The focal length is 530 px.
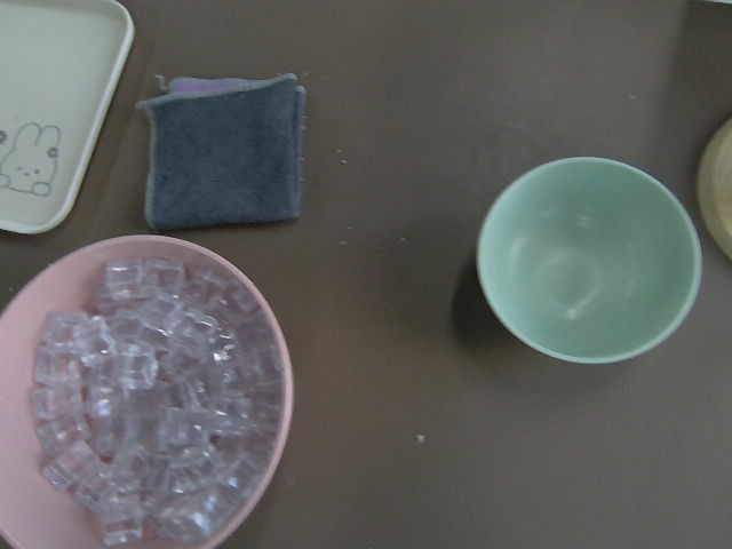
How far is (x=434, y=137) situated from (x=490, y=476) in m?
0.26

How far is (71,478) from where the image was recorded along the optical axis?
34.0cm

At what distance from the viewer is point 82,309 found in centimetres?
35.8

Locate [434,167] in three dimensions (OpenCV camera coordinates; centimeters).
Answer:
(5.2, -8.3, 41.6)

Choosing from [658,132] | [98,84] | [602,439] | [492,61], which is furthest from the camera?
[98,84]

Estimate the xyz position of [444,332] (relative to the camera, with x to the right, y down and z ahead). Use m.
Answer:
(0.056, 0.044, 0.388)

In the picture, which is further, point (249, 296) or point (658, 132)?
point (658, 132)

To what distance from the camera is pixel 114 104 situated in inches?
18.06

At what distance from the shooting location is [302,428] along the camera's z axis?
384mm

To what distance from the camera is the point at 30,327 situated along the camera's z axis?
0.34 meters

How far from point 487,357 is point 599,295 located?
0.09 m

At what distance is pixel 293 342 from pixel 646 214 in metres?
0.26

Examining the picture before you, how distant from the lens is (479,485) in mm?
364

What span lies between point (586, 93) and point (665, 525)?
0.32 metres

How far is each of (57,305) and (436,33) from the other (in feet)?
1.16

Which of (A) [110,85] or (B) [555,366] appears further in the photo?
(A) [110,85]

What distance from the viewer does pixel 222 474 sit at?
336 mm

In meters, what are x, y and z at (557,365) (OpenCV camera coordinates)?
(0.134, 0.065, 0.374)

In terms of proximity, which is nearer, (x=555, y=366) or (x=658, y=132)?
(x=555, y=366)

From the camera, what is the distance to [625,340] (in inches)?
13.15

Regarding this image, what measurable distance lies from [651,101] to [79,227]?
0.47 meters

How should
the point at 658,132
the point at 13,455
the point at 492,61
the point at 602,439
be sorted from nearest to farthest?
1. the point at 13,455
2. the point at 602,439
3. the point at 658,132
4. the point at 492,61

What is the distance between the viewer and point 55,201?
17.48 inches
